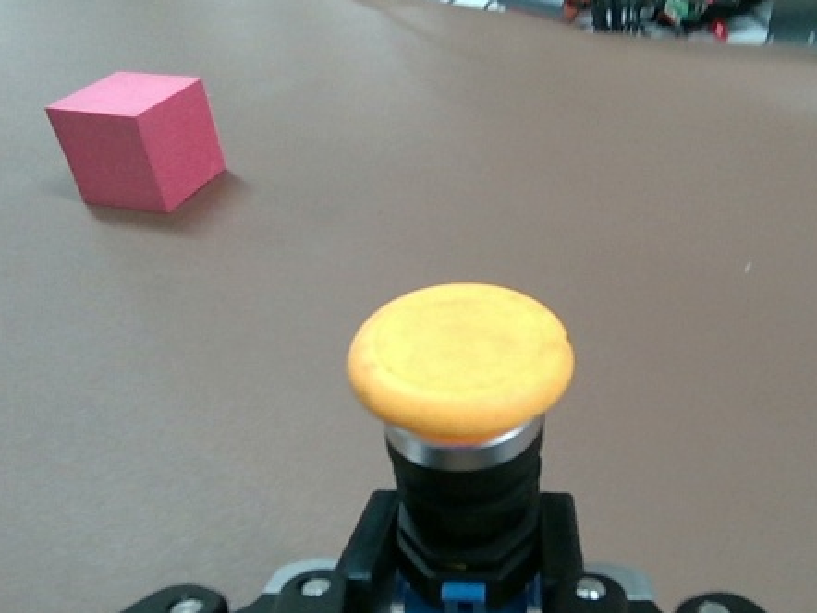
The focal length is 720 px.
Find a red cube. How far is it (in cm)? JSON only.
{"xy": [137, 137], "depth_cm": 37.8}
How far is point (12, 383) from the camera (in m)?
0.30
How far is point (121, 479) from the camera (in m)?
0.26
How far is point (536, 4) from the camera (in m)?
0.74
